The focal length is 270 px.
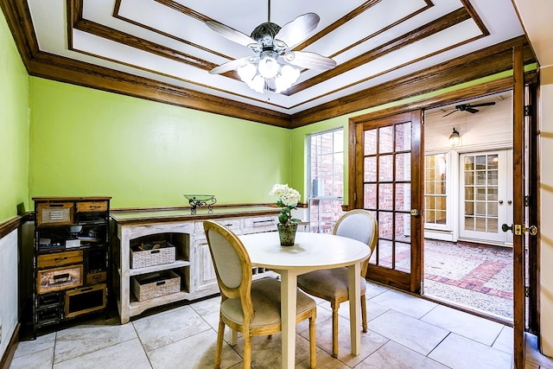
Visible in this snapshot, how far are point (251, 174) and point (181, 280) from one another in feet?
5.87

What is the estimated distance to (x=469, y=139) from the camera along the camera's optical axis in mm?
5594

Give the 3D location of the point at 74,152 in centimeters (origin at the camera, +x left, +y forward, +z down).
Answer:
(204, 277, -32)

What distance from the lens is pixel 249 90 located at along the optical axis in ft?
12.3

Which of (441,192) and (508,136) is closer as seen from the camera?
(508,136)

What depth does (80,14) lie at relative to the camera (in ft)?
7.28

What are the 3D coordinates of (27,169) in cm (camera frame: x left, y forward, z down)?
(230, 252, -14)

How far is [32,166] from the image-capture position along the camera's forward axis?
2.57 metres

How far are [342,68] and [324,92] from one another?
503 millimetres

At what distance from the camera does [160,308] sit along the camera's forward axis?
277 cm

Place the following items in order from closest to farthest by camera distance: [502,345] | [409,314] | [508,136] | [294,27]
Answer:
[294,27]
[502,345]
[409,314]
[508,136]

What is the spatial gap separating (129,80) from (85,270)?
200cm

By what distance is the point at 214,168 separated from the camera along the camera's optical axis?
375 cm

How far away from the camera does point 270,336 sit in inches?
87.2

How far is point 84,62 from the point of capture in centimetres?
273

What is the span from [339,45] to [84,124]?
2.74 meters

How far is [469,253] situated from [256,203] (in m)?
4.09

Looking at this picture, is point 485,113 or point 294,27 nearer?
point 294,27

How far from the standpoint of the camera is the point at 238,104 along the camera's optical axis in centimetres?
396

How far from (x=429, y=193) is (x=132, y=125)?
6.16 m

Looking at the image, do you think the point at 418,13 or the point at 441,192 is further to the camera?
the point at 441,192

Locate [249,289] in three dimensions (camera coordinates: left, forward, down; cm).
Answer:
(16, 156, 60)

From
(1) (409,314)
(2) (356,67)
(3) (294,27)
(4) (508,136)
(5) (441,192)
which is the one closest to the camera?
(3) (294,27)
